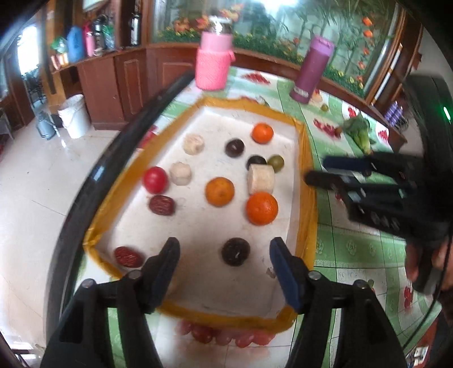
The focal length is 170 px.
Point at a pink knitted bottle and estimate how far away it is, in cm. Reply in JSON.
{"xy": [214, 66], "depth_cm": 30.0}
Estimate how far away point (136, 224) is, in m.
0.164
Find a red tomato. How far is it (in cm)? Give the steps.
Location: (155, 180)
Opposite edges: (153, 166), (156, 194)
Size in pixels = √((156 - 153)² + (194 - 166)²) = 28 px
Physical size ≈ 2.9 cm
Distance from the camera = focal length · physical size / size in pixels = 170 · 2.9 / 28 = 17.6 cm
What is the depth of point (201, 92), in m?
0.344
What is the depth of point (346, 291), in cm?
6.0
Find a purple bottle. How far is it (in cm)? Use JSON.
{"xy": [311, 71], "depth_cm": 32.8}
